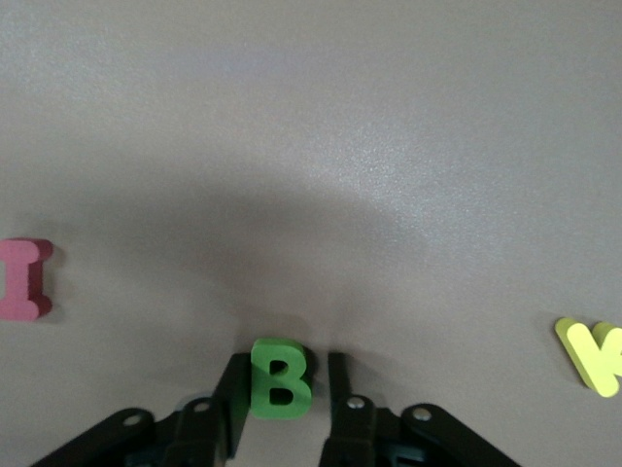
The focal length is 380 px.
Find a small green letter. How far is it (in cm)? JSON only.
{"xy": [279, 394], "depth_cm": 15.3}
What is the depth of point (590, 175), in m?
0.148
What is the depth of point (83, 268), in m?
0.151
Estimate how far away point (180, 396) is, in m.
0.156
